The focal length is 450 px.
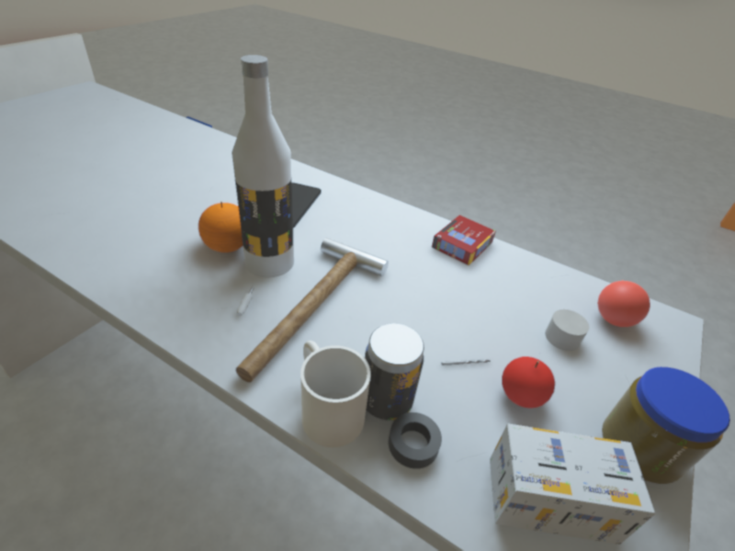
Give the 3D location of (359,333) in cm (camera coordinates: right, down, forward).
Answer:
(-1.1, 7.9, 61.8)

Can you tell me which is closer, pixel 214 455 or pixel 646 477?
pixel 646 477

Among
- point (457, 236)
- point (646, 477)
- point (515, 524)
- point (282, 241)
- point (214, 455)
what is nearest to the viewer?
point (515, 524)

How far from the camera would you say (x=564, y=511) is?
0.409 meters

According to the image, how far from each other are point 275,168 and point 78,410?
1.174m

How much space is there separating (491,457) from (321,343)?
0.248 meters

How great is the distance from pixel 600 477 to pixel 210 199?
28.96 inches

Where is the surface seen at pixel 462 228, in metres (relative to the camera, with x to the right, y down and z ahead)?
(0.165, -0.082, 0.787)

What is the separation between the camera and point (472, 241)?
29.85 inches

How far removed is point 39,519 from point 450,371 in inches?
45.19

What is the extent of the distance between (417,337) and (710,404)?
296 mm

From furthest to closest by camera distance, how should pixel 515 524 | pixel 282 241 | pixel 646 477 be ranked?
1. pixel 282 241
2. pixel 646 477
3. pixel 515 524

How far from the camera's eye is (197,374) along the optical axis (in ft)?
1.806

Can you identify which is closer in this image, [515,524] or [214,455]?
[515,524]

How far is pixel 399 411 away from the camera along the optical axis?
0.506 meters

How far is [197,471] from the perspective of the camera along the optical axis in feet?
4.016

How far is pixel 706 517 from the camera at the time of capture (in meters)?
1.237

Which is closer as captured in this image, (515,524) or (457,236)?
(515,524)

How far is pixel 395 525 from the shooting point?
1.159 metres

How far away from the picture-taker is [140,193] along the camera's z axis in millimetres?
840

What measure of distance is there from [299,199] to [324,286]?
26.4 centimetres

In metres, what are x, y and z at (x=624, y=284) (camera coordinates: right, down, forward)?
(0.362, 0.012, 0.642)

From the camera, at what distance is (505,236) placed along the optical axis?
2203mm
